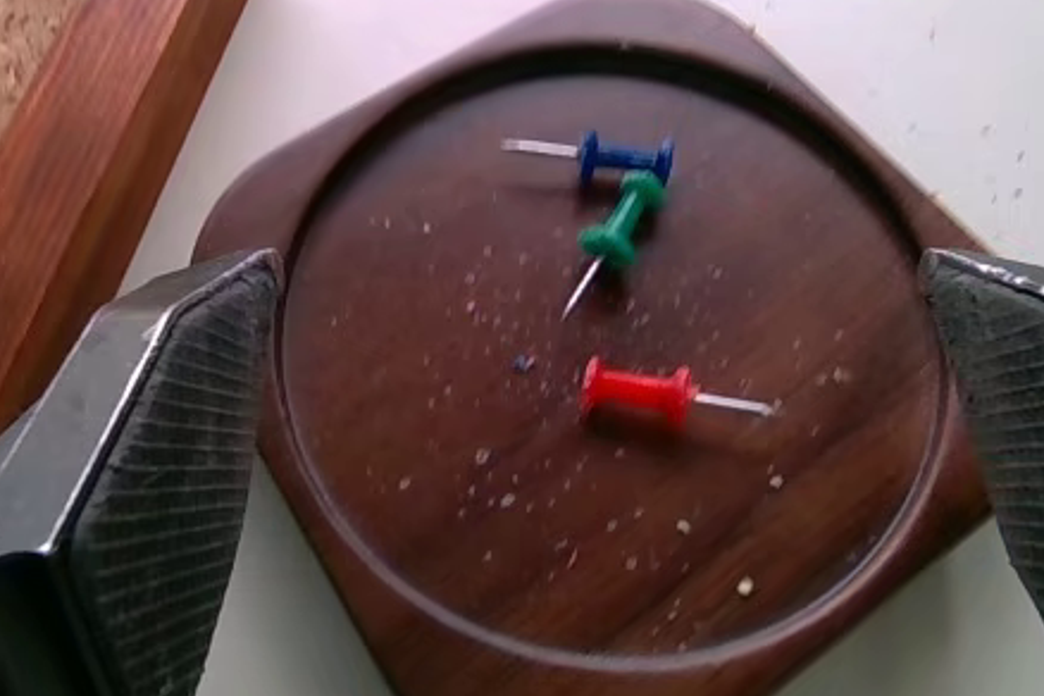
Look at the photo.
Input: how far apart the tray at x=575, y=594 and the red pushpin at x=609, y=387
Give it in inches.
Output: 1.0 inches
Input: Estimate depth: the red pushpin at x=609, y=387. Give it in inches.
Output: 4.6 inches
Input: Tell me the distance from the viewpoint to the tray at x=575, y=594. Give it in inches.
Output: 4.2 inches
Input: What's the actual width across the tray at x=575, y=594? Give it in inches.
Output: 3.7 inches
